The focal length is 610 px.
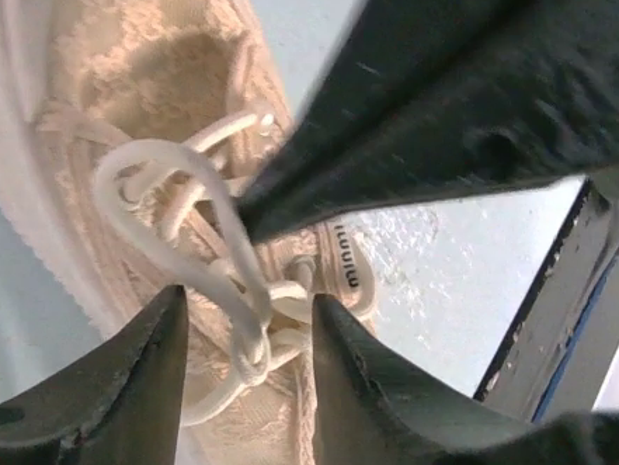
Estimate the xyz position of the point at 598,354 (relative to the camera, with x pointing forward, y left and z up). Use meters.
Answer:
(0.462, -0.211, -0.090)

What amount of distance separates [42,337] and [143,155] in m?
0.09

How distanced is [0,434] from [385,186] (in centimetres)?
7.4

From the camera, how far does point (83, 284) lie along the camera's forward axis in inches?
6.49

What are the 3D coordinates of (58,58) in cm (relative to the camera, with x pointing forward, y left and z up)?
(14.7, 6.4, 4.4)

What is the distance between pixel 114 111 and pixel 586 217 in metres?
0.37

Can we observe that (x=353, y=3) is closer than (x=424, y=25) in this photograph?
No

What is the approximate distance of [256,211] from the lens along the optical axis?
0.14 metres

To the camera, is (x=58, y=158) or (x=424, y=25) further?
(x=58, y=158)

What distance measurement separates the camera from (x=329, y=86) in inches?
4.37

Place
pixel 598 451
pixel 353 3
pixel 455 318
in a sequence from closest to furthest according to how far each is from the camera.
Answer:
pixel 598 451 → pixel 353 3 → pixel 455 318

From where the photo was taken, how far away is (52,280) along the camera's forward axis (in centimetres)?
19.4

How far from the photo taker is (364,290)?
0.20 m

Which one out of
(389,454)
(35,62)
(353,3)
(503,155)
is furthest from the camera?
(353,3)

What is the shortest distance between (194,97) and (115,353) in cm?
11.3

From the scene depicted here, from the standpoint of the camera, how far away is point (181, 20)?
0.579 feet

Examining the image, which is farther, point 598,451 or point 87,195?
point 87,195

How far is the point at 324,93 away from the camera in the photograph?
112 mm

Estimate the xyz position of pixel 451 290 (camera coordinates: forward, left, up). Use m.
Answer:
(0.343, -0.077, -0.032)

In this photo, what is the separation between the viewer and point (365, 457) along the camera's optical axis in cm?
7.8

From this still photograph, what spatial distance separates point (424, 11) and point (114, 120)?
4.43 inches

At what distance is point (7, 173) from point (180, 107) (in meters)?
0.06

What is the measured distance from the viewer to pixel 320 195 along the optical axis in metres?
0.12
